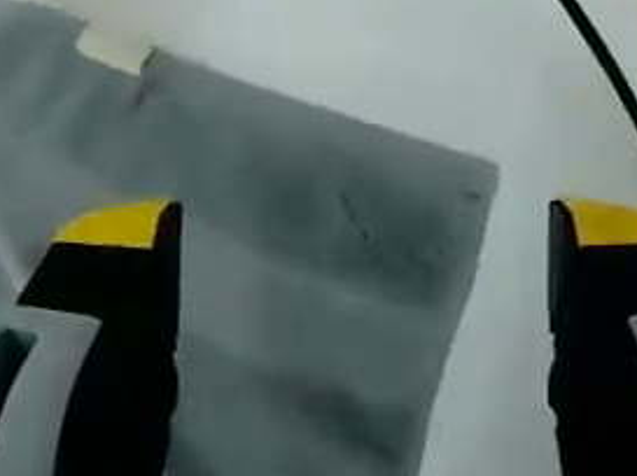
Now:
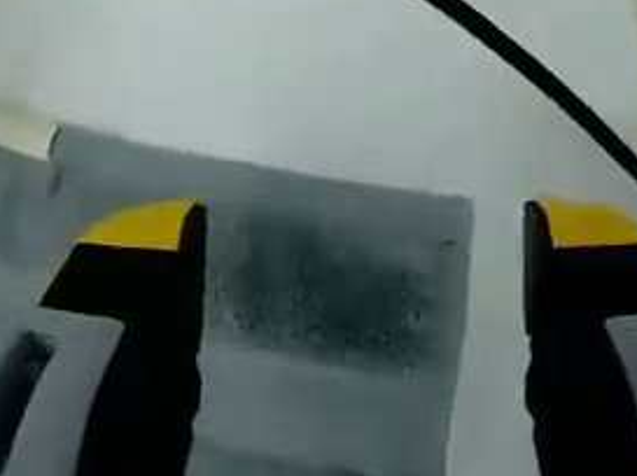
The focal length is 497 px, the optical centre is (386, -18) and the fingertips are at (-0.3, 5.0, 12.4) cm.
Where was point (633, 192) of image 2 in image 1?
out of view
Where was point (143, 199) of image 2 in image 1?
[217, 123]
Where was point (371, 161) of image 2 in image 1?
[420, 120]
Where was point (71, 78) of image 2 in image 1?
[171, 15]
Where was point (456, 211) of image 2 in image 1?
[484, 171]
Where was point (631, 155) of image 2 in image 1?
out of view
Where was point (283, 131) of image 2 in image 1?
[355, 89]
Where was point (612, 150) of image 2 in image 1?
out of view
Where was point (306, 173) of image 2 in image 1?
[363, 121]
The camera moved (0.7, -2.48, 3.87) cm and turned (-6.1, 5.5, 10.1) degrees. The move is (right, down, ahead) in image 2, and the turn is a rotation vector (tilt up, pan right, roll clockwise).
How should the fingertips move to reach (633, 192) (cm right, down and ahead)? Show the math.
Match in image 1: out of view, so can't triangulate
Estimated depth: about 14.0 cm
Right of the camera: about 8.2 cm
Down from the camera: about 7.0 cm
From the fingertips = (right, down, depth) - fingertips = (8.2, 7.0, 14.0) - (-0.3, 5.0, 12.4) = (8.5, 2.0, 1.6) cm
Would the fingertips close on that exact spot? no
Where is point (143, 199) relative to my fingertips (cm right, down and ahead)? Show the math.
Match in image 1: (217, 123)
Lens distortion: too large to triangulate
Estimated depth: about 13.8 cm
Right of the camera: about -8.0 cm
Down from the camera: about 7.1 cm
From the fingertips = (right, down, depth) - fingertips = (-8.0, 7.1, 13.8) - (-0.3, 5.0, 12.4) = (-7.7, 2.1, 1.4) cm
Would the fingertips close on that exact spot? no
